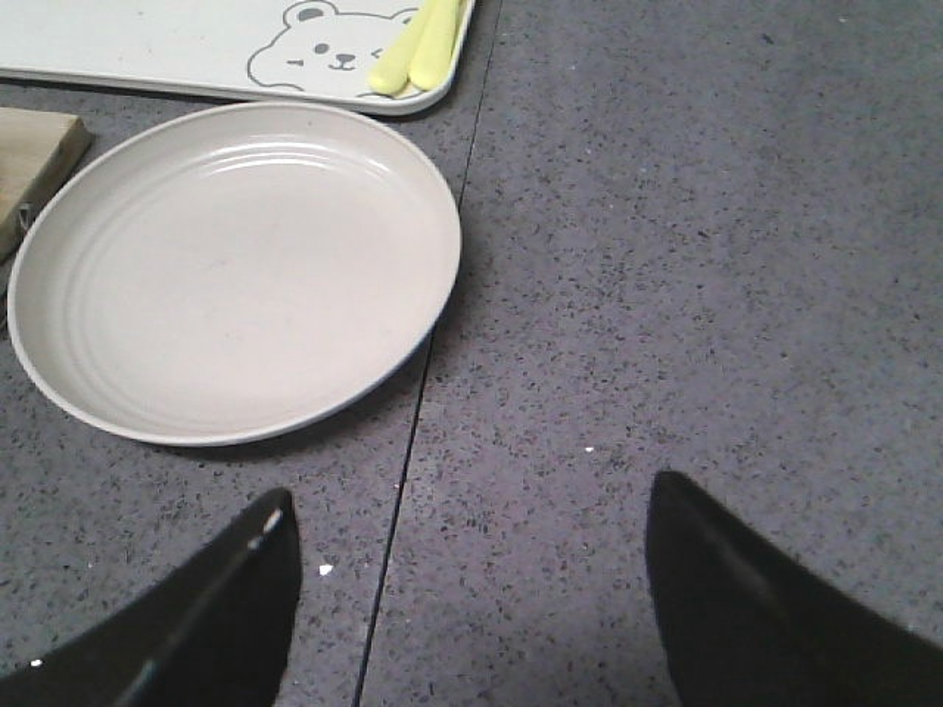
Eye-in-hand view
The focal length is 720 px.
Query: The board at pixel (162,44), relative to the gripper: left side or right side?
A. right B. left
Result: B
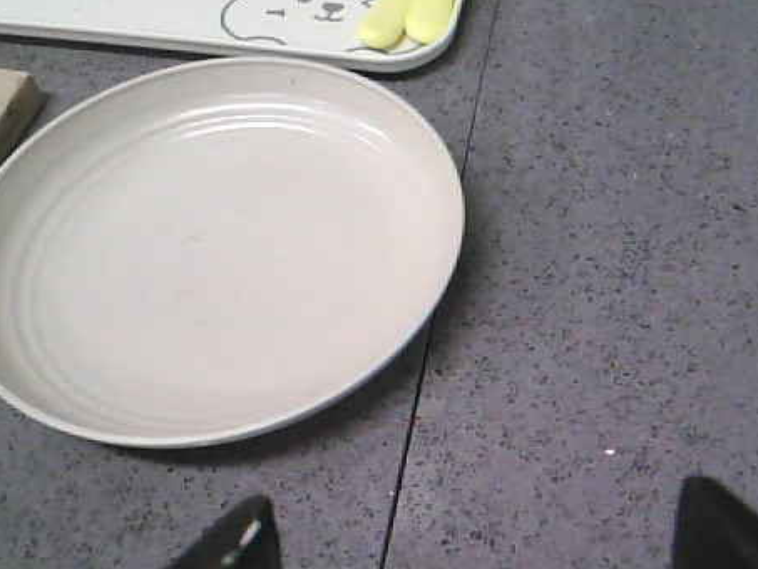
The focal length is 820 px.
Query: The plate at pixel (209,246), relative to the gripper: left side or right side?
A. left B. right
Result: A
